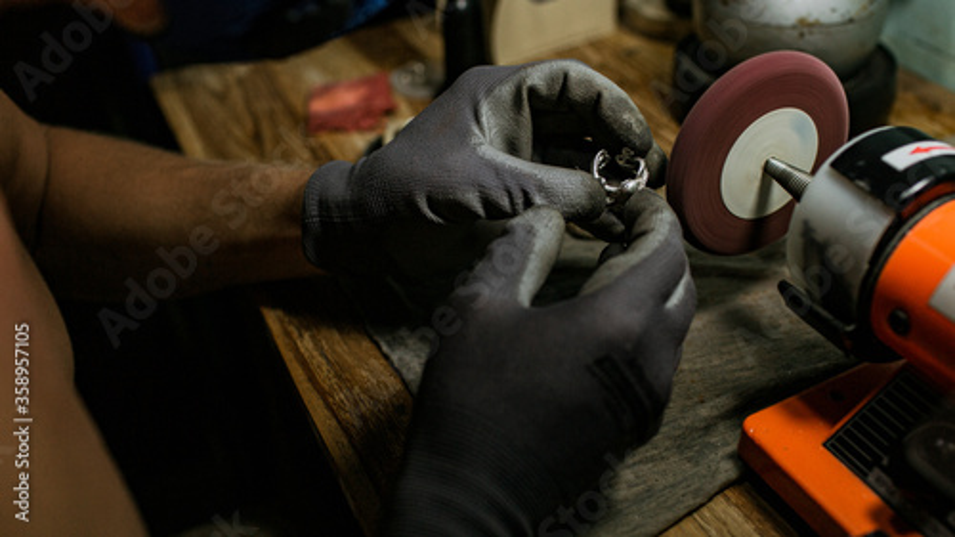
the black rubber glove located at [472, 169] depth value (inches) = 16.1
